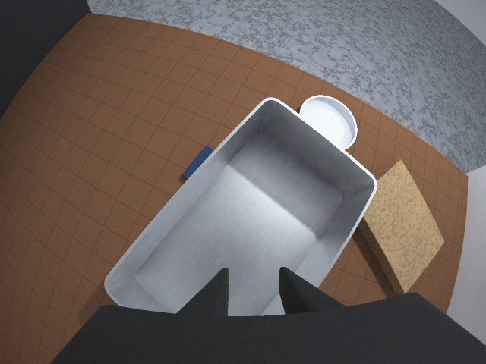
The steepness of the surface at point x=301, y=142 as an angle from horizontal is 90°.
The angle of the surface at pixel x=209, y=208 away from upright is 90°.
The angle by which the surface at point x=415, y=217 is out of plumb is 90°.
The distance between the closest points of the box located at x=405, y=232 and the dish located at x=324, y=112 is 0.077 m.
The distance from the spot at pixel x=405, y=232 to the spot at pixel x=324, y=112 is 0.270 m.
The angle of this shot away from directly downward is 16°.
